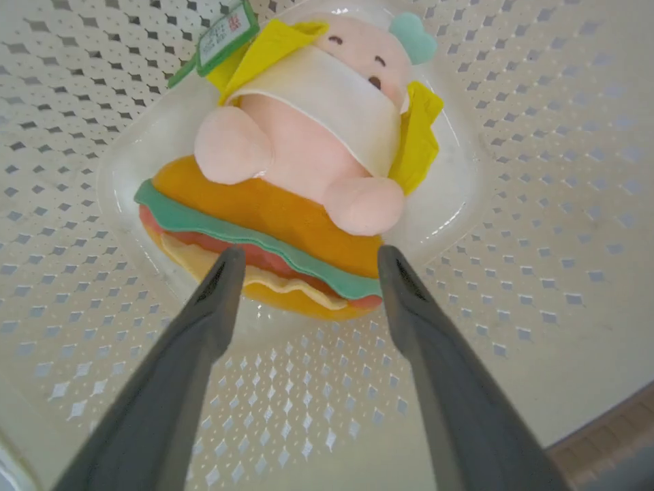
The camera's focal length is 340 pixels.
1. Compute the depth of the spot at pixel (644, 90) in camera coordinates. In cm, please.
It's about 13.7 centimetres away.
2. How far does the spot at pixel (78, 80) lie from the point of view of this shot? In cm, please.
About 15.7 centimetres.
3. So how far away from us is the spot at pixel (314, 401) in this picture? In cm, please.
Close to 20.9 centimetres.
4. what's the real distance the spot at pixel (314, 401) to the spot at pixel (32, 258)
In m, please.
Roughly 0.177 metres in a straight line.
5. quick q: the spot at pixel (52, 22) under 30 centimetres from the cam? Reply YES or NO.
YES.
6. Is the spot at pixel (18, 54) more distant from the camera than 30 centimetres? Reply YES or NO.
NO.
